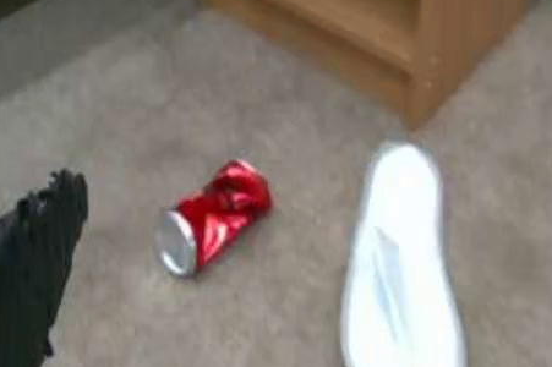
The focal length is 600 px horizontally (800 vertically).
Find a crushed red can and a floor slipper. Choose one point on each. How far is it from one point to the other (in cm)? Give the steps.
Crushed red can: pixel (216, 217), depth ≈ 60.0 cm
Floor slipper: pixel (402, 286), depth ≈ 54.0 cm
Gap across the image ≈ 18.1 cm
Depth gap = 60.0 - 54.0 = 6.0 cm
Straight-line distance = sqrt(gap across the image^2 + depth gap^2) = sqrt(18.1^2 + 6.0^2) = 19.1 cm
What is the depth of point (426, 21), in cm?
67.4
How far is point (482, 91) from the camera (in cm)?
78.2
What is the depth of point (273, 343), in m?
0.549
